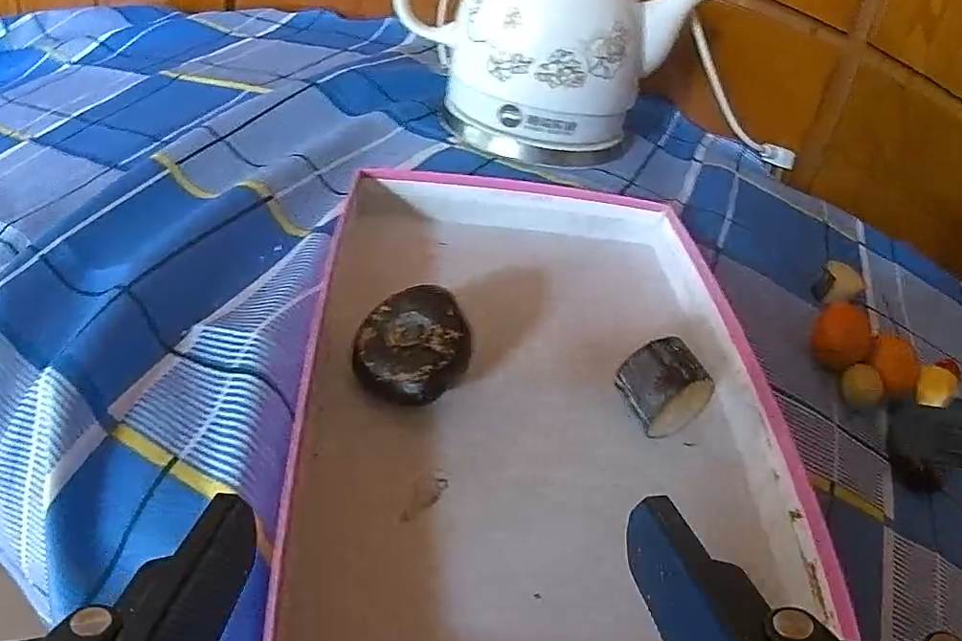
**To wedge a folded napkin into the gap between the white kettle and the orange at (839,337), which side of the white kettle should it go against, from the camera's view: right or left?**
Right.

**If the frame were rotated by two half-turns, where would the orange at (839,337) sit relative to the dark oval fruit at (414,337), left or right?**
Right.

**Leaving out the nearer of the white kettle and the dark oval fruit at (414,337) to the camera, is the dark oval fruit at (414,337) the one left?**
No.

